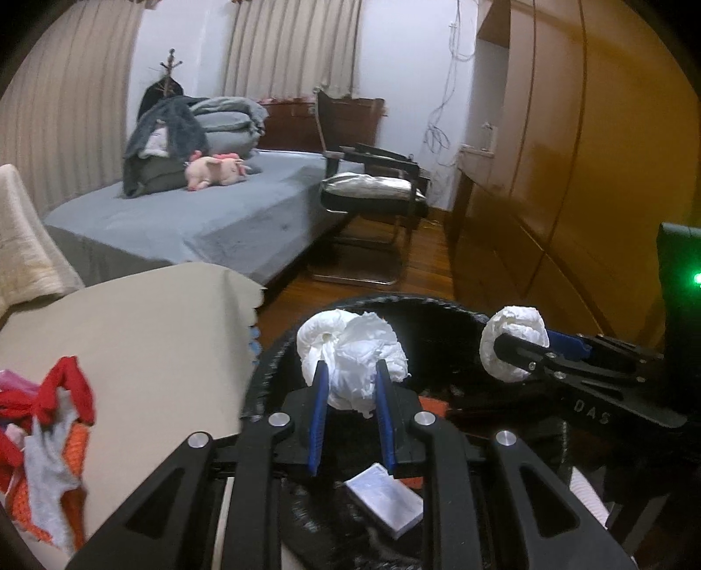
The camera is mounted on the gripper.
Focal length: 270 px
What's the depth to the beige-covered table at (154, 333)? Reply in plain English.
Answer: From the lens, the beige-covered table at (154, 333) is about 26.4 centimeters away.
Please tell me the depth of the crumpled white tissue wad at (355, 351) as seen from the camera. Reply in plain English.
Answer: The crumpled white tissue wad at (355, 351) appears at a camera distance of 12.5 centimeters.
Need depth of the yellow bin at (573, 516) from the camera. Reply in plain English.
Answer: I can't answer that: there isn't a yellow bin in the photo.
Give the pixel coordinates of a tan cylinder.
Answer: This image doesn't seem to have a tan cylinder in it.
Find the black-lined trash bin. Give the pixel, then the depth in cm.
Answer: (394, 301), 34.5 centimeters
